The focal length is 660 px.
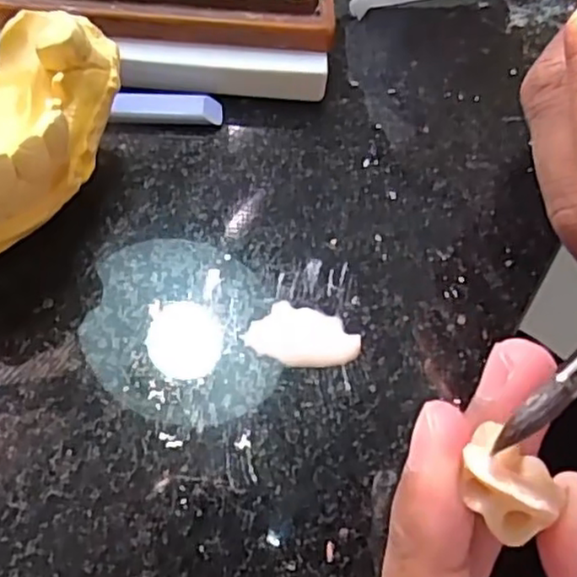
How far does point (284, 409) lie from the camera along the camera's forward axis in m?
0.138

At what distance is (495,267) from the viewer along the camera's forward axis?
162 mm

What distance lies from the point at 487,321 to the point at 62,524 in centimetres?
9.8

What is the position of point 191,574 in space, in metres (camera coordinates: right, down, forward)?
(-0.017, 0.049, 0.120)

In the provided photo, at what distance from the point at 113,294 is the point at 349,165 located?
71 millimetres

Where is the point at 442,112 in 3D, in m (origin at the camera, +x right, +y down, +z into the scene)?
(0.044, -0.051, 0.189)

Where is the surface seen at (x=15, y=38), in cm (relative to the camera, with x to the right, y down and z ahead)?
(-6.8, -6.2, 15.6)

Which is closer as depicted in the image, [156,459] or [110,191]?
[156,459]

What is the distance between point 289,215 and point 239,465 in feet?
0.205

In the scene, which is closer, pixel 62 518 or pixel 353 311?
pixel 62 518

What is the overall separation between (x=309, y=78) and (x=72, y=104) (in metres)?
0.066

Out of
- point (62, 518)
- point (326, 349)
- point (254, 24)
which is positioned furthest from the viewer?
point (254, 24)

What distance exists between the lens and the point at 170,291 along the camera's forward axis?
14.9cm

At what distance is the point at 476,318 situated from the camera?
15.4cm

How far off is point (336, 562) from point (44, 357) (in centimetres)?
6.9

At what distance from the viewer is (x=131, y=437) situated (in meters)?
0.131

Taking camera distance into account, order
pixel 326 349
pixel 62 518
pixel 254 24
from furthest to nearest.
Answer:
1. pixel 254 24
2. pixel 326 349
3. pixel 62 518

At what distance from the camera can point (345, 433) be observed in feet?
0.449

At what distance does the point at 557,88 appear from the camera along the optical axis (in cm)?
13.4

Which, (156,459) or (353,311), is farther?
(353,311)

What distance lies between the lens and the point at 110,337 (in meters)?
0.141

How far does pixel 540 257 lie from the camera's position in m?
0.165

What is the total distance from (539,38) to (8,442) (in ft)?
0.629
